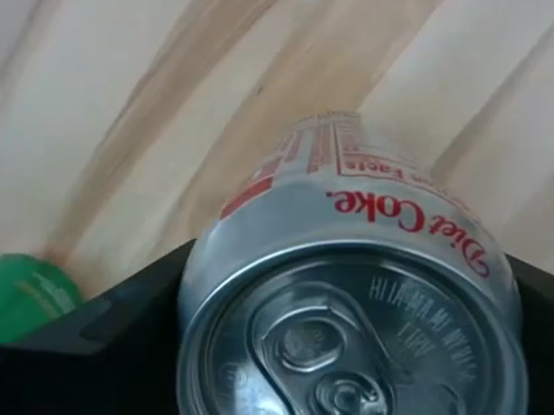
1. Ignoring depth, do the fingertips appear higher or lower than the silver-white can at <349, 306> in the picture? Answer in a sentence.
The fingertips are higher in the picture.
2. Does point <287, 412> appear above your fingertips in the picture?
No.
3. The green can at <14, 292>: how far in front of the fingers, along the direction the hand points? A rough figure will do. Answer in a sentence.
Only counting the approach direction, the green can at <14, 292> is forward of the fingertip plane by 6cm.
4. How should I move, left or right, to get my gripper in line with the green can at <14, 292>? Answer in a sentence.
In this image, the green can at <14, 292> sits on the gripper's left.
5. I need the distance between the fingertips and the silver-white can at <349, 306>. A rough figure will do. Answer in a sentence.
From the end effector fingertips to the silver-white can at <349, 306> it is 4cm.
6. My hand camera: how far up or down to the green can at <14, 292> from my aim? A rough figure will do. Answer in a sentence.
In the gripper frame, the vertical correction needed to align with the green can at <14, 292> is 5cm down.
